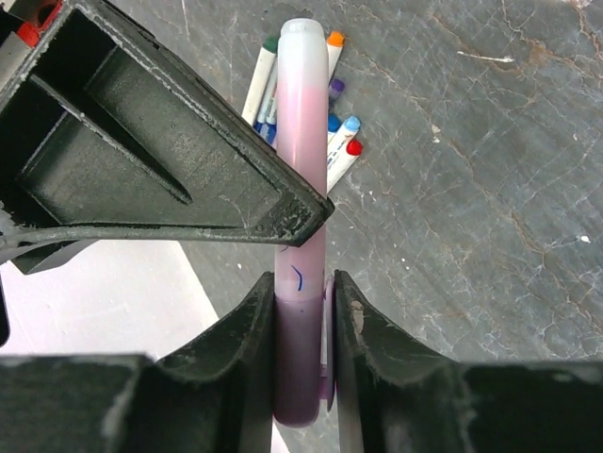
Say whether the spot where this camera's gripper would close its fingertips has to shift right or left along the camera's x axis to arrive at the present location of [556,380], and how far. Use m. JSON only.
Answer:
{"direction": "right", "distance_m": 0.020}

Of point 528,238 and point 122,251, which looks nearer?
point 528,238

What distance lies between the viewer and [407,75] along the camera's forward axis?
0.888ft

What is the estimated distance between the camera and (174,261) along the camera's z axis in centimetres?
67.8

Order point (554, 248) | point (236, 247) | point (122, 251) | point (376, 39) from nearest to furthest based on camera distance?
point (554, 248)
point (376, 39)
point (236, 247)
point (122, 251)

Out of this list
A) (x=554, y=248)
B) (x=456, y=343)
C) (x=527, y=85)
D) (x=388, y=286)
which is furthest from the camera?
(x=388, y=286)

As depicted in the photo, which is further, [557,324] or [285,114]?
[557,324]

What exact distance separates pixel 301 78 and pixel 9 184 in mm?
89

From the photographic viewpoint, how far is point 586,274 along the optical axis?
0.763 ft

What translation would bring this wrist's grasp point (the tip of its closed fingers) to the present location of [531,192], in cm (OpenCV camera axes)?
(13.6, -3.9, 9.0)

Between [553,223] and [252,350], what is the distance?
0.727ft

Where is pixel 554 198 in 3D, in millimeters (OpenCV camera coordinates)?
(146, -16, 231)

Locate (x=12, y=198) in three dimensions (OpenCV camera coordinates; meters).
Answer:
(-0.082, -0.008, 0.116)

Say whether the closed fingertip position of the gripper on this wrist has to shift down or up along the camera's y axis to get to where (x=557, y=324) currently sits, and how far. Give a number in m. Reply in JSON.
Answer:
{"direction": "down", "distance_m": 0.044}

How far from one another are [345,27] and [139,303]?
0.513 meters

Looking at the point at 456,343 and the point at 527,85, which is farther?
the point at 456,343

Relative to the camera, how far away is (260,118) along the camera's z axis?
0.381 meters

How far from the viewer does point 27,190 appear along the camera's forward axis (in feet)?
0.397

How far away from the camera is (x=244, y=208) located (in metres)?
0.112

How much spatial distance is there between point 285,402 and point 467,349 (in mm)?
244

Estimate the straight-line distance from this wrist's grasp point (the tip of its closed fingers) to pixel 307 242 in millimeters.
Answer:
37

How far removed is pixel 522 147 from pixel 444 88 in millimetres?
61

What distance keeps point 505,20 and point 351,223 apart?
0.191 m

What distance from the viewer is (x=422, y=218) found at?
0.994 feet

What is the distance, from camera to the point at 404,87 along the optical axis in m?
0.275

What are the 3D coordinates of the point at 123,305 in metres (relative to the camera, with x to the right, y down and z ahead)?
(-0.268, 0.119, 0.619)

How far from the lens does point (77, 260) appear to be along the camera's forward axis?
60.7cm
